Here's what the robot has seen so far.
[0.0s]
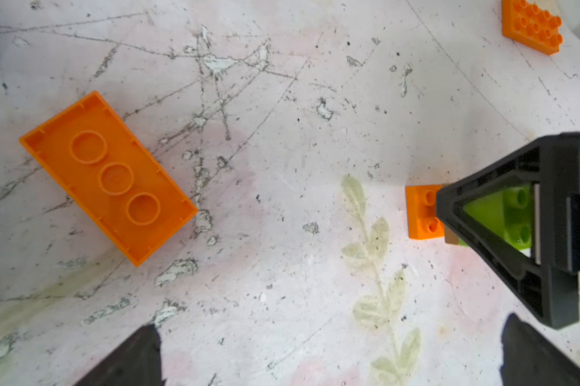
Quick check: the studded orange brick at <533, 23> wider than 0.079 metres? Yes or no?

no

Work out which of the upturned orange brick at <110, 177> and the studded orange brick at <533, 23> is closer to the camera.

Of the studded orange brick at <533, 23> and the upturned orange brick at <110, 177>, the one nearer the lens is the upturned orange brick.

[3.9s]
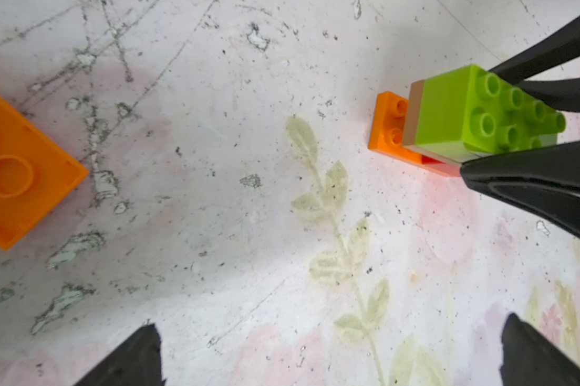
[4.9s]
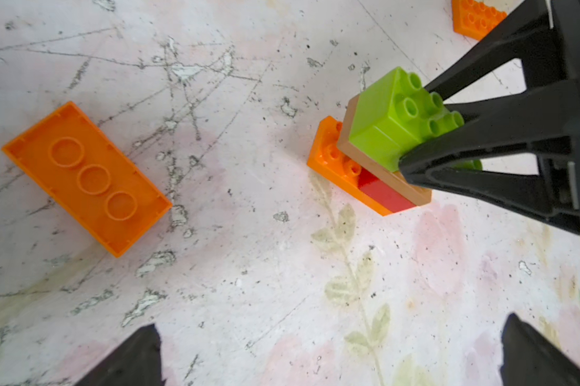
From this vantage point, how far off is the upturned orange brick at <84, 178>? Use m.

Relative to the camera, the upturned orange brick at <84, 178> sits at a depth of 0.158 metres.

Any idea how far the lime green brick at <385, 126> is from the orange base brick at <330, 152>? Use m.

A string stretched from the lime green brick at <385, 126> to the orange base brick at <330, 152> would measure 0.046 metres.

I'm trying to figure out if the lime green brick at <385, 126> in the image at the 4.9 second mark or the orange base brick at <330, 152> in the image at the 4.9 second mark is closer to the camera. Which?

Comparing the lime green brick at <385, 126> in the image at the 4.9 second mark with the orange base brick at <330, 152> in the image at the 4.9 second mark, the nearer to the camera is the lime green brick.

